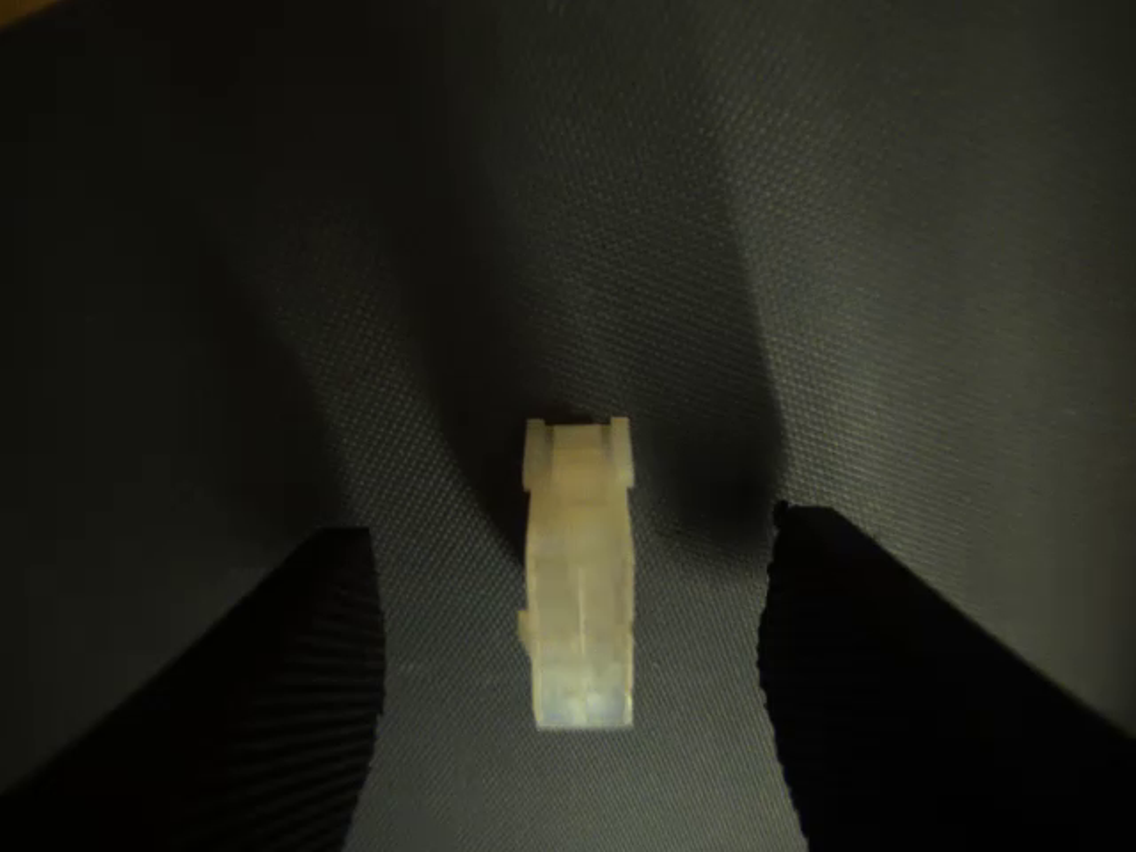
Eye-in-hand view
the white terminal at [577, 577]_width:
1.2 cm.
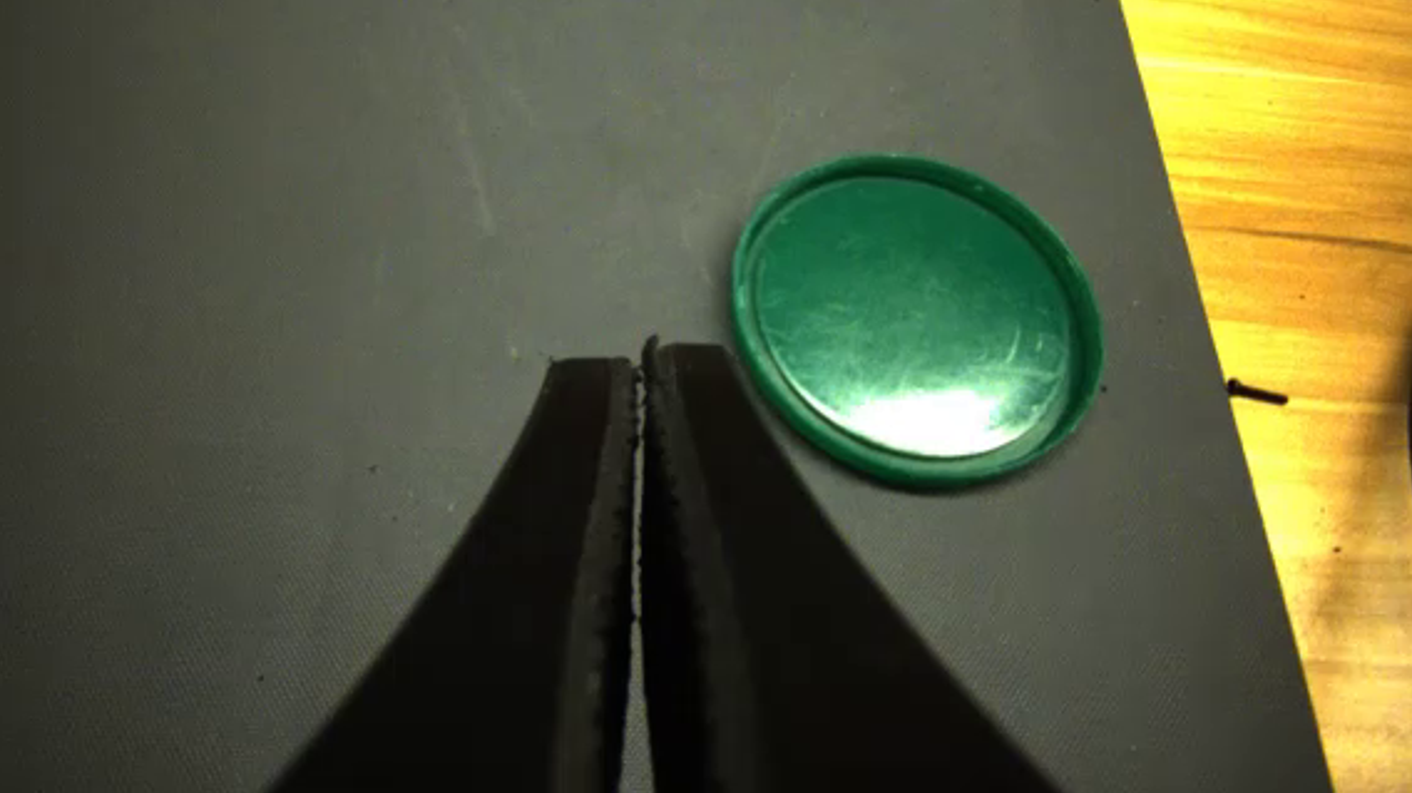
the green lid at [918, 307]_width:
7.2 cm.
